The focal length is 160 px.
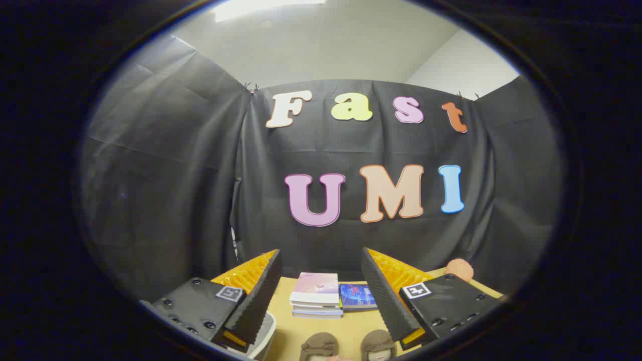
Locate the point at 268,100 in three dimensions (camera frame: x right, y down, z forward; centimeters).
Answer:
(-41.2, -70.5, 95.4)

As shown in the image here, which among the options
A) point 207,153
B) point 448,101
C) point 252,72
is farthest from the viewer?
point 252,72

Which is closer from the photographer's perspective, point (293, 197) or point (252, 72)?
point (293, 197)

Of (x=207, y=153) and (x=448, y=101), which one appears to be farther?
(x=448, y=101)

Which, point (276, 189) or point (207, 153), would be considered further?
point (276, 189)

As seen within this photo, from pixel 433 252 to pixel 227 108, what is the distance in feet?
5.147

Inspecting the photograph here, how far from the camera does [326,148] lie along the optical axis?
34.91 inches

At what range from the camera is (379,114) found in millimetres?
884

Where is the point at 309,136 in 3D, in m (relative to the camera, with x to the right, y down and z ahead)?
(-0.097, -0.334, 0.903)

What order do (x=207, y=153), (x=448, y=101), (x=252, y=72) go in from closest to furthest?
(x=207, y=153), (x=448, y=101), (x=252, y=72)

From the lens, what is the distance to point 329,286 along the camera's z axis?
49.2 cm

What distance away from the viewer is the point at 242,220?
2.805 feet

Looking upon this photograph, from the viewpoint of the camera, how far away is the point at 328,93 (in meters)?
0.928

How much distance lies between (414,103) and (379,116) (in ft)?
1.058

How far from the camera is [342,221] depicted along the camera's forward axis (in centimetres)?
84.4

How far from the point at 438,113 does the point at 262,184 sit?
4.239 ft

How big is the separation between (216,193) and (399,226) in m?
1.008

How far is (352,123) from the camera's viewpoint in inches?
35.05

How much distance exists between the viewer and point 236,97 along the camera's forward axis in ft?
2.632

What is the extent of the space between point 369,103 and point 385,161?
0.454 metres

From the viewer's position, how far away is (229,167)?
2.718 ft

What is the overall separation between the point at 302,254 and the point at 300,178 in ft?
1.621

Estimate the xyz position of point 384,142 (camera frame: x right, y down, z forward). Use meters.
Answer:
(0.329, -0.294, 0.865)
